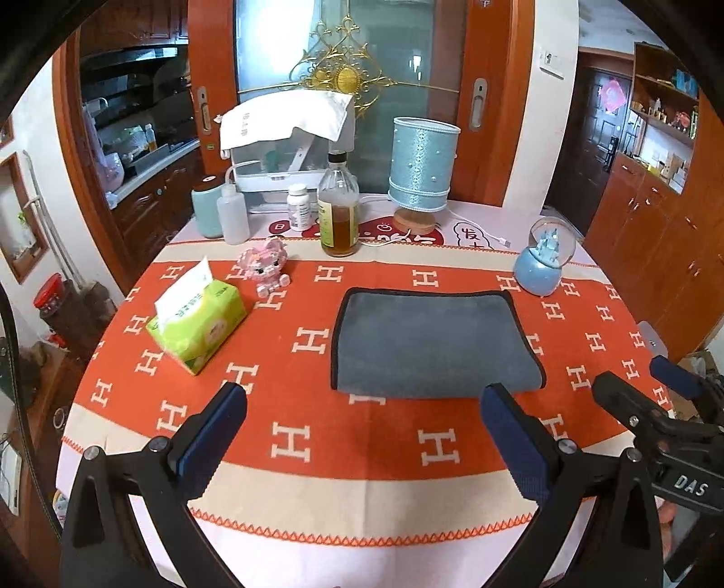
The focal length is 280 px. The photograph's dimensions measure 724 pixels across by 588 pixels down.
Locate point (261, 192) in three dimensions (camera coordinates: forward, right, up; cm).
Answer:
(64.0, -25.3, 29.3)

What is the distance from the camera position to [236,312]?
39.3 cm

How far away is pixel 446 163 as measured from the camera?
0.482m

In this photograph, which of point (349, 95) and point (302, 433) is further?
point (349, 95)

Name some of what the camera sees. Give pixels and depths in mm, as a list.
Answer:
- green tissue box (197, 323): 329 mm
- orange tablecloth (362, 430): 306 mm
- blue lamp (421, 173): 494 mm
- blue snow globe (545, 257): 432 mm
- grey towel (430, 346): 380 mm
- bottle (338, 212): 459 mm

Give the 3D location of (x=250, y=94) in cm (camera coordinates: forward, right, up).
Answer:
(55.7, -30.3, 58.4)

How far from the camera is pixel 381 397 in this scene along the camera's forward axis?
336 millimetres

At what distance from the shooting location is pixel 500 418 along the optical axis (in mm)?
92

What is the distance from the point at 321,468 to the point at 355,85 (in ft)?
2.643

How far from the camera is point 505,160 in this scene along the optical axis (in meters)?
0.654

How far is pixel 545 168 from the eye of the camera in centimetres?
64.6

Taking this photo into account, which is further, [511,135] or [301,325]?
[511,135]

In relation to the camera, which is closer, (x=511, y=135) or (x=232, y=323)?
(x=232, y=323)

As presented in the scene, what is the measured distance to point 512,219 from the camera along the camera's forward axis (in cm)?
71.0

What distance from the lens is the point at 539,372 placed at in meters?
0.326

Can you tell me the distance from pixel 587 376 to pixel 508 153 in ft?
2.088

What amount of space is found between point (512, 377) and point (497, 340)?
0.069 meters

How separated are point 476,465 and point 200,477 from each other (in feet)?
1.011
